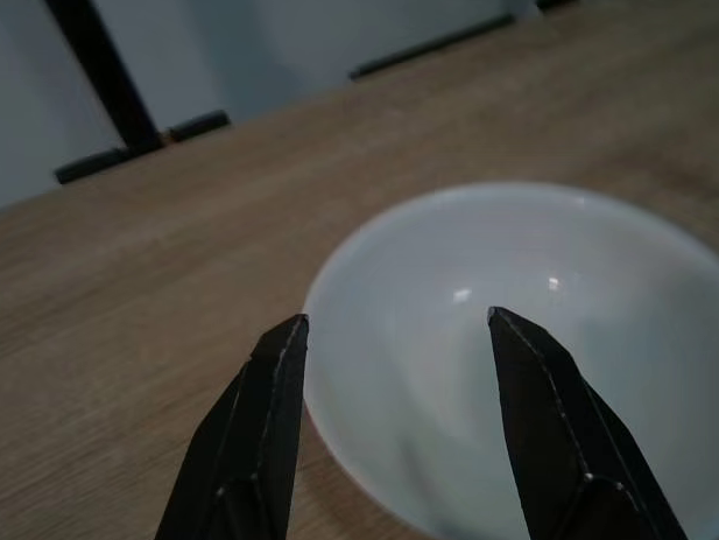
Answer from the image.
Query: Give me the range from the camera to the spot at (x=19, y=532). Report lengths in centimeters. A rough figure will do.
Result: 17 centimeters
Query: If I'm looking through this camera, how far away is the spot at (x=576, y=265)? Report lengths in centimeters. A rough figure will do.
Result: 20 centimeters
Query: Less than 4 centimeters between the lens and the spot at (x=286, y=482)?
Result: No
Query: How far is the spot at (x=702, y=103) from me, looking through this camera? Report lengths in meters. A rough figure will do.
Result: 0.31 meters
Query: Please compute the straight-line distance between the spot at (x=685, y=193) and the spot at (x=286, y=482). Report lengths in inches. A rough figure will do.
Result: 11 inches
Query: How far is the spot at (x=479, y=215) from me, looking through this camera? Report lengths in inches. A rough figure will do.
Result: 8 inches
